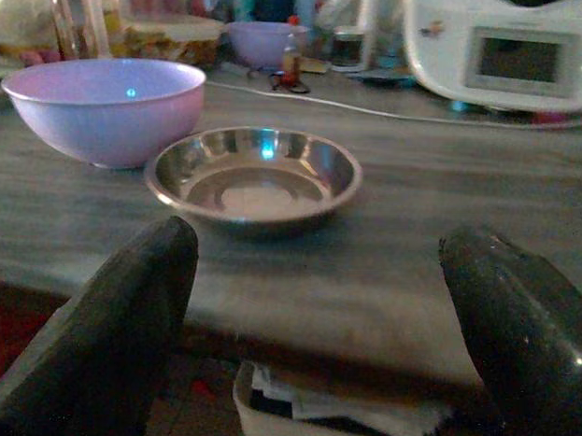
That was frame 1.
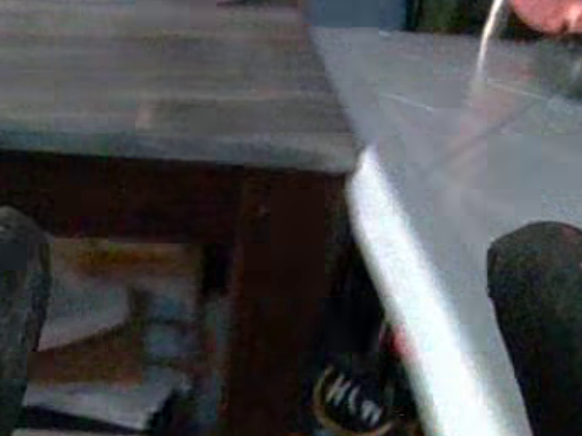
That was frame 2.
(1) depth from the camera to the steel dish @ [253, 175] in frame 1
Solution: It's roughly 273 millimetres from the lens.
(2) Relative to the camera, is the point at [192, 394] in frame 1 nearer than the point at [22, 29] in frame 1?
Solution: No.
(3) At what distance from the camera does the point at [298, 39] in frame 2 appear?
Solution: 590 millimetres, roughly.
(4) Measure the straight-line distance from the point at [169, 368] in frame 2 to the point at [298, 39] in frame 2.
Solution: About 459 millimetres.
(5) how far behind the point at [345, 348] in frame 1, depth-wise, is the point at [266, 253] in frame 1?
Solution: Around 51 millimetres deeper.
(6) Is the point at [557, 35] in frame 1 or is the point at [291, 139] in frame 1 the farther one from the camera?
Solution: I'd go with the point at [557, 35] in frame 1.
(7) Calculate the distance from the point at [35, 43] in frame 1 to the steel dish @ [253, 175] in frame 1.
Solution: ~429 millimetres
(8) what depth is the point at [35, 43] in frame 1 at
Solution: I'd say 494 millimetres.
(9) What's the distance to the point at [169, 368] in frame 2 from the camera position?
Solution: Looks like 851 millimetres.
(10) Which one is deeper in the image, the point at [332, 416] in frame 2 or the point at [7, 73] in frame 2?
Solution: the point at [332, 416] in frame 2
